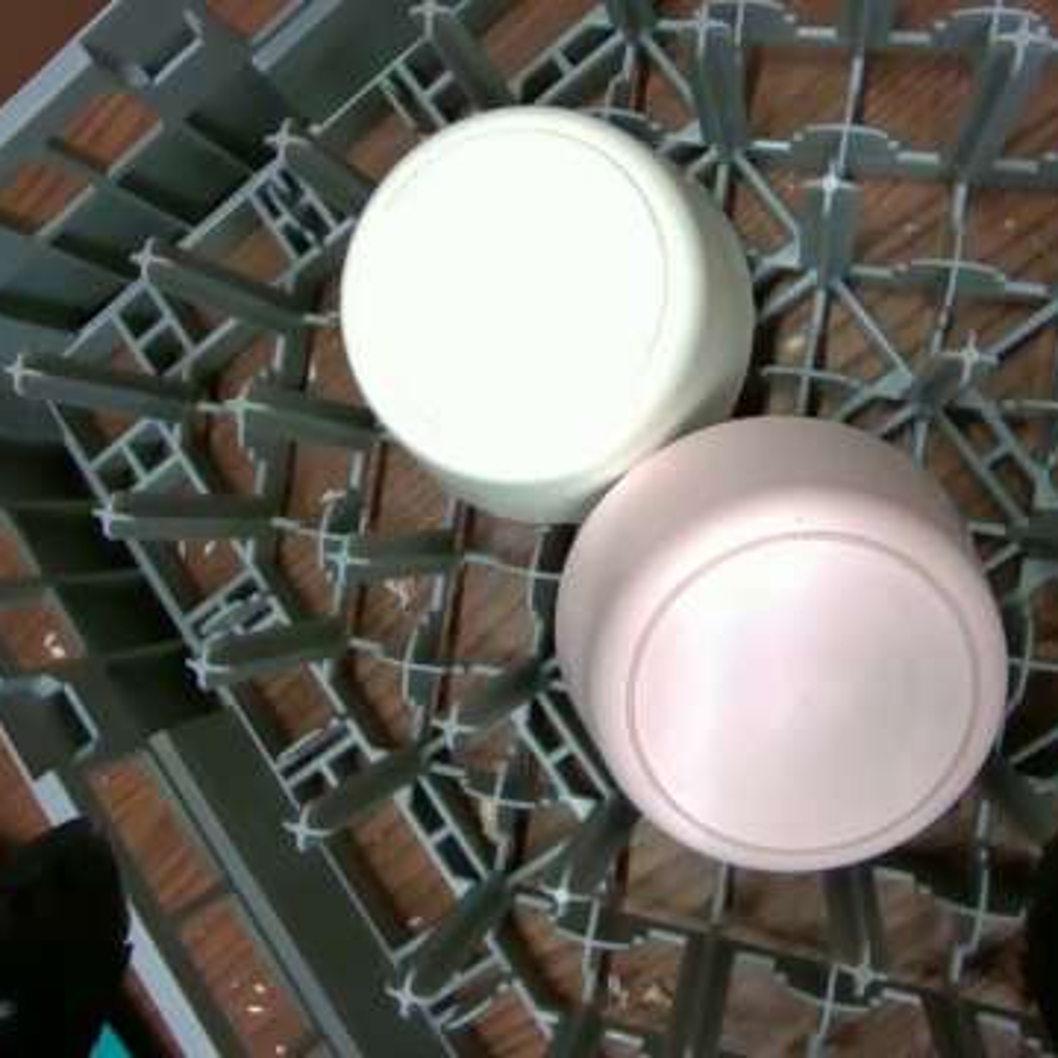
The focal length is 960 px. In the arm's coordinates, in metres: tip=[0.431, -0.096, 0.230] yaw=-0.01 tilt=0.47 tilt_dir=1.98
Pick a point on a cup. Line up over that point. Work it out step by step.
Cup: at (780, 645)
Spot straight below the gripper: (687, 677)
Gap right in the picture ≈ 0.021 m
Gap up in the picture ≈ 0.008 m
Picture right, in the arm's axes = (cos(yaw), sin(yaw)) = (cos(-0.01), sin(-0.01)) = (1.000, -0.010)
Picture up, in the arm's axes = (-sin(yaw), cos(yaw)) = (0.010, 1.000)
Move = gap right × picture right + gap up × picture up = 0.021 × (1.000, -0.010) + 0.008 × (0.010, 1.000) = (0.021, 0.008) m
New position = tip + move = (0.431, -0.096) + (0.021, 0.008) = (0.452, -0.088) m
Length of the move = √(0.021² + 0.008²) = 0.022 m
Lined up before moving (within 0.02 m)? 0.022 ≥ 0.02, so no
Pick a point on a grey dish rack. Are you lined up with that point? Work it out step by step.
Grey dish rack: at (74, 368)
Spot straight below the gripper: (687, 677)
Gap right in the picture ≈ -0.194 m
Gap up in the picture ≈ 0.082 m
Picture right, in the arm's axes = (cos(yaw), sin(yaw)) = (cos(-0.01), sin(-0.01)) = (1.000, -0.010)
Picture up, in the arm's axes = (-sin(yaw), cos(yaw)) = (0.010, 1.000)
Move = gap right × picture right + gap up × picture up = -0.194 × (1.000, -0.010) + 0.082 × (0.010, 1.000) = (-0.193, 0.084) m
New position = tip + move = (0.431, -0.096) + (-0.193, 0.084) = (0.238, -0.012) m
Length of the move = √((-0.193)² + 0.084²) = 0.210 m
Lined up (within 0.02 m)? 0.210 ≥ 0.02, so no
